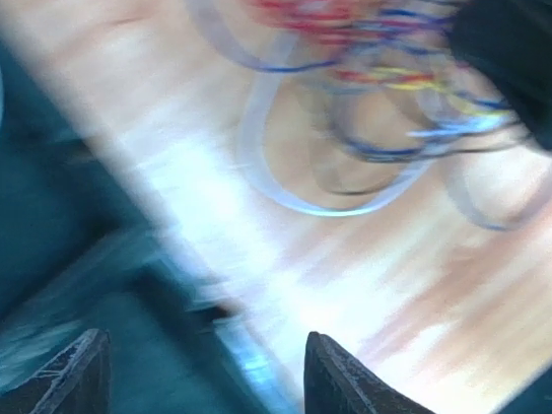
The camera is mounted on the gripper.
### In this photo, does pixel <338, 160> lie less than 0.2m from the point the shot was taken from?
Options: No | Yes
No

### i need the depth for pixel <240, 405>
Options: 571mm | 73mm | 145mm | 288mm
288mm

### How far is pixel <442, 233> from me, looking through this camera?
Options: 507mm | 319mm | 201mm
319mm

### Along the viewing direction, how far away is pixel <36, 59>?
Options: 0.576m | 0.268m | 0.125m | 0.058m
0.268m

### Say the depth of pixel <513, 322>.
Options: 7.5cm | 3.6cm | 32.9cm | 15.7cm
32.9cm

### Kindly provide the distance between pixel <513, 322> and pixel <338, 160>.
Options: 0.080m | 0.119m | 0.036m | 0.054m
0.119m

